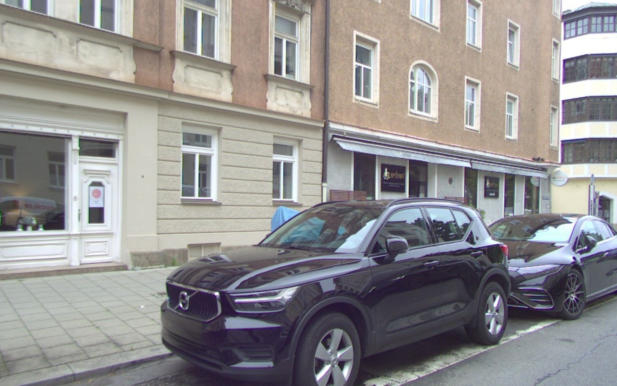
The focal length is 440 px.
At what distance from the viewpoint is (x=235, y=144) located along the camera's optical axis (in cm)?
1093

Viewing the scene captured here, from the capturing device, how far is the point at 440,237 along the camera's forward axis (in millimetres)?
5308

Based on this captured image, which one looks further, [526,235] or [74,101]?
[526,235]

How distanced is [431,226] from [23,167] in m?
12.3

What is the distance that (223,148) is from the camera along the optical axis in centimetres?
1068

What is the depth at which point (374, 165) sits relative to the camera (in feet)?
49.5

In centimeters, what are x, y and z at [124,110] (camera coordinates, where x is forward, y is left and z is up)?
(892, 389, 169)

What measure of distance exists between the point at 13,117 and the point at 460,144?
51.6ft

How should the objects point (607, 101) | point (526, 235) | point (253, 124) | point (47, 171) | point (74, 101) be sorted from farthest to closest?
point (607, 101) > point (47, 171) > point (253, 124) > point (526, 235) > point (74, 101)

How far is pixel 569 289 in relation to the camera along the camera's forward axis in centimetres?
652

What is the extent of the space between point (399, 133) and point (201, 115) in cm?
772

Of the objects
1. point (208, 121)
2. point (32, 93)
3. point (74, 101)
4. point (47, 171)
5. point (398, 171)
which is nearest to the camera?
point (32, 93)

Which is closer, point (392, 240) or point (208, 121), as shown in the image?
point (392, 240)

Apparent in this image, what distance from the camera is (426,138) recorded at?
16.7m

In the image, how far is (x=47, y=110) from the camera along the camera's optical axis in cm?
812

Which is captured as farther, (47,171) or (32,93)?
(47,171)

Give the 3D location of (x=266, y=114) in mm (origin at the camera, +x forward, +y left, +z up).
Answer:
(11534, 1138, 1983)

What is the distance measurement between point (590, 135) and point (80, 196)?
38890 mm

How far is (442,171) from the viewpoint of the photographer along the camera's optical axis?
1773 cm

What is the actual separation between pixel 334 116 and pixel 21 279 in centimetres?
934

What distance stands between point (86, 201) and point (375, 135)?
9362 millimetres

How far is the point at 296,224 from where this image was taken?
509cm

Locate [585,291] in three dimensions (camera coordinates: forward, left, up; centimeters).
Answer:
(682, -402, -139)
